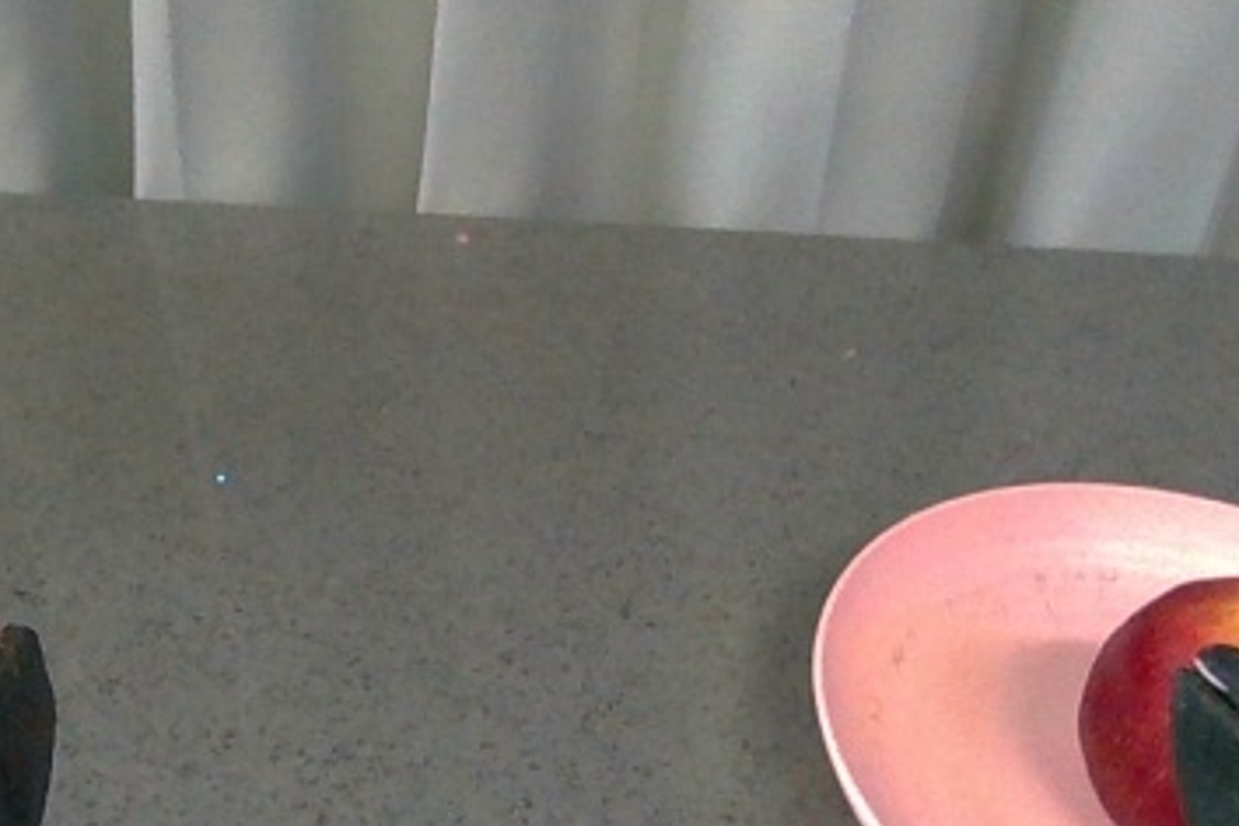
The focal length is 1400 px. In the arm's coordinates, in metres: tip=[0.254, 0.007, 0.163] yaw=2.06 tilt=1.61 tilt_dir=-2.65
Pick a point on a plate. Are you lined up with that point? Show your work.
Plate: at (957, 635)
Spot straight below the gripper: below the picture
Gap right in the picture ≈ 0.154 m
Gap up in the picture ≈ 0.284 m
Picture right, in the arm's axes = (cos(yaw), sin(yaw)) = (cos(2.06), sin(2.06)) = (-0.470, 0.883)
Picture up, in the arm's axes = (-sin(yaw), cos(yaw)) = (-0.883, -0.470)
Move = gap right × picture right + gap up × picture up = 0.154 × (-0.470, 0.883) + 0.284 × (-0.883, -0.470) = (-0.323, 0.003) m
New position = tip + move = (0.254, 0.007) + (-0.323, 0.003) = (-0.069, 0.010) m
Distance to move = √((-0.323)² + 0.003²) = 0.323 m
Lined up (within 0.02 m)? 0.323 ≥ 0.02, so no
